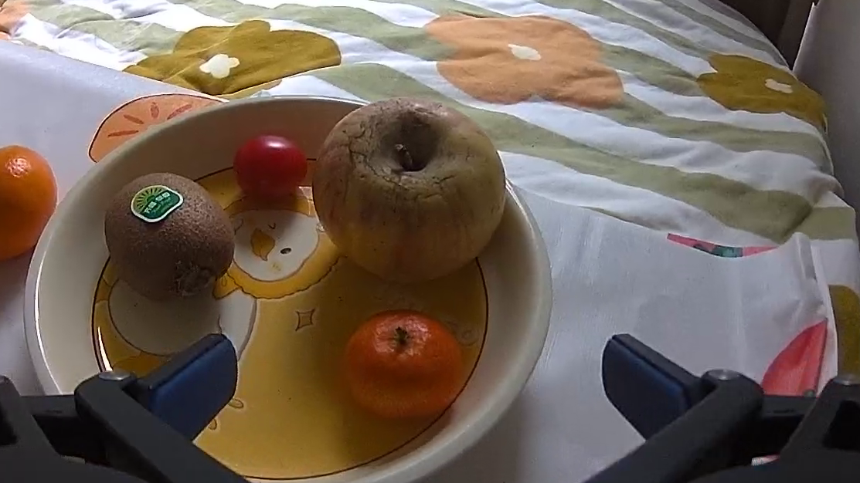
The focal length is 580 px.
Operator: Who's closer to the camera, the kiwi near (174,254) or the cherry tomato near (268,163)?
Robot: The kiwi
